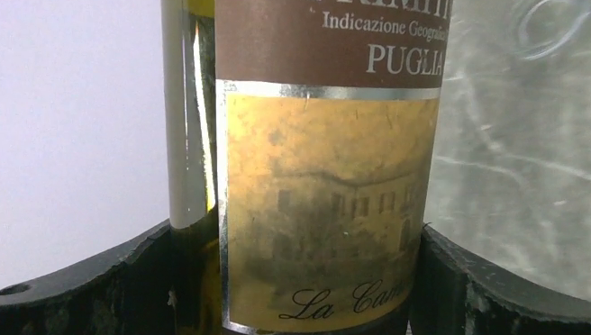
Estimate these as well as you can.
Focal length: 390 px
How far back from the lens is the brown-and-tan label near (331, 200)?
3.2 in

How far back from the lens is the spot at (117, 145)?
21.1 in

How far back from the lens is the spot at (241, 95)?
3.1 in

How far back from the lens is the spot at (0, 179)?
19.2 in

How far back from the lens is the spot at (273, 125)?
3.1 in

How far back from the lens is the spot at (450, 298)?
3.8 in

